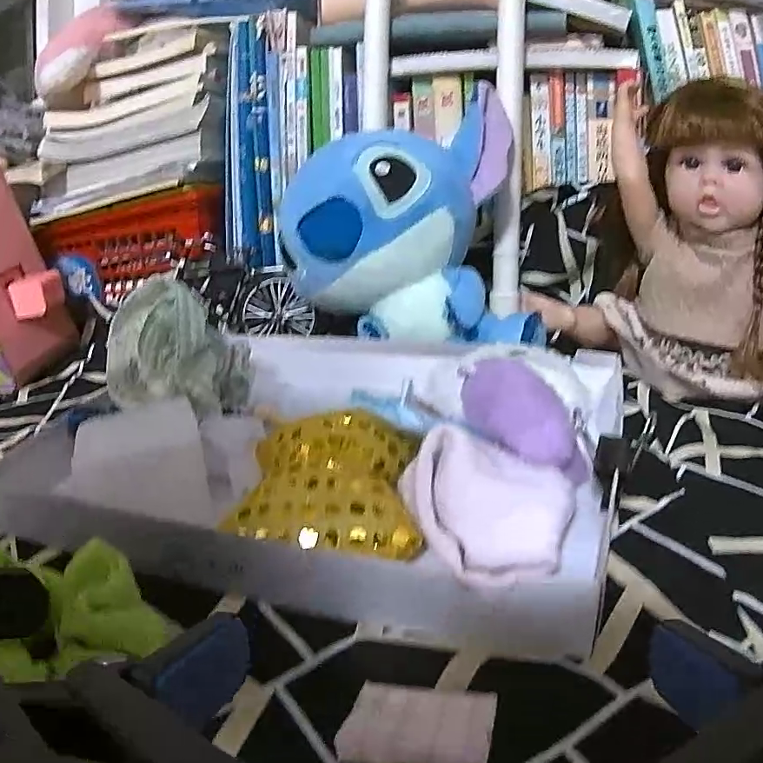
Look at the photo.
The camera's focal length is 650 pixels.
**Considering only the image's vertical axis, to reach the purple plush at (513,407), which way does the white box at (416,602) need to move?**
up

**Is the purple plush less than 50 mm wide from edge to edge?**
Yes

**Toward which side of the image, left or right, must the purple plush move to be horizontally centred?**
left

